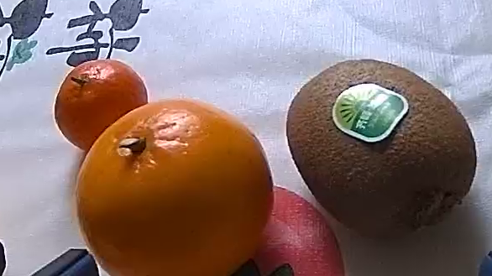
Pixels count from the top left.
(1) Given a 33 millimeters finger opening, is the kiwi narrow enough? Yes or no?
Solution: No.
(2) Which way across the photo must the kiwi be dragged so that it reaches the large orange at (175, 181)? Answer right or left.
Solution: Left.
